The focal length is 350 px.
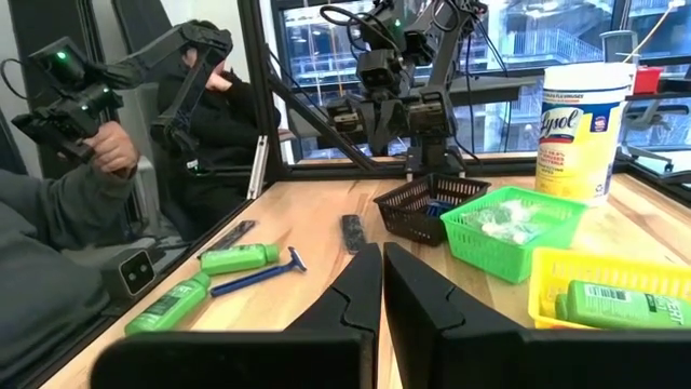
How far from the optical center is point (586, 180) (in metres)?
0.536

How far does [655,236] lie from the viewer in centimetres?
45.9

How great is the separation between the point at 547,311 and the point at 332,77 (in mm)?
3601

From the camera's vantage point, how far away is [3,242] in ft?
1.738

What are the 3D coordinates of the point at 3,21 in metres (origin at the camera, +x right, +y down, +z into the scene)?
(-2.132, -1.062, 2.159)

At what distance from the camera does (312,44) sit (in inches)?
141.31

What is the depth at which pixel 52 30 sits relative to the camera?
2173mm

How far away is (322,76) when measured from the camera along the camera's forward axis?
12.021 ft

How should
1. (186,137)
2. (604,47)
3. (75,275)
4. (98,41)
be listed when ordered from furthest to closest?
(604,47)
(98,41)
(186,137)
(75,275)

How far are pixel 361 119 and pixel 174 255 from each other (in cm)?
33.4

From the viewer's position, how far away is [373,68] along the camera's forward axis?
49.0 centimetres

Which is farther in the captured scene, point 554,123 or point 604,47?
point 604,47

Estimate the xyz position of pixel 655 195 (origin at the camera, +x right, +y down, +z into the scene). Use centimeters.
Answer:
(50.0, 0.0, 57.7)

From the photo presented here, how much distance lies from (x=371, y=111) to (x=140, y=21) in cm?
264.3

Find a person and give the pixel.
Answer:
(49, 259)

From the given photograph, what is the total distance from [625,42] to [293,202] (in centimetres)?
354.4

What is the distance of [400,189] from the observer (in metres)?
0.553

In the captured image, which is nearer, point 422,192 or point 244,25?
point 422,192
